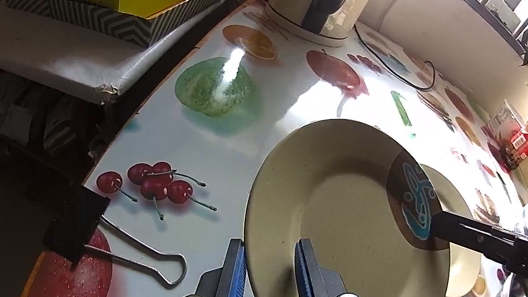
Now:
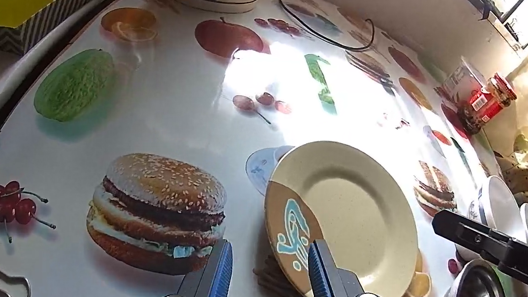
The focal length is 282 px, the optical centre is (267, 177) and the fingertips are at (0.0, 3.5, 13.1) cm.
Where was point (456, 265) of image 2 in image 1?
[502, 274]
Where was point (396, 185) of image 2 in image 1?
[465, 203]
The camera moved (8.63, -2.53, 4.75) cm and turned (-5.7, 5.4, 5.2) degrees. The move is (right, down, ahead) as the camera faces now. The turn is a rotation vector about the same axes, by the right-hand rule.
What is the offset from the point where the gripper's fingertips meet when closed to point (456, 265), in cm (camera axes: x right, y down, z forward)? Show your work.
Same point in image 1: (502, 274)
Lens distortion: too large to triangulate
Depth by eye ≈ 26.2 cm
Right of the camera ≈ 21.9 cm
Down from the camera ≈ 10.2 cm
From the fingertips = (right, down, depth) − fingertips = (21.9, 10.2, 26.2) − (0.0, 3.5, 13.1) = (21.9, 6.7, 13.1) cm
Would closing now pinch that exact spot? no
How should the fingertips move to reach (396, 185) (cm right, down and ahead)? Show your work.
Same point in image 1: (465, 203)
Lens distortion: too large to triangulate
Depth by eye ≈ 25.0 cm
Right of the camera ≈ 12.3 cm
Down from the camera ≈ 0.8 cm
From the fingertips = (right, down, depth) − fingertips = (12.3, 0.8, 25.0) − (0.0, 3.5, 13.1) = (12.3, -2.7, 11.9) cm
Would closing now pinch that exact spot? no
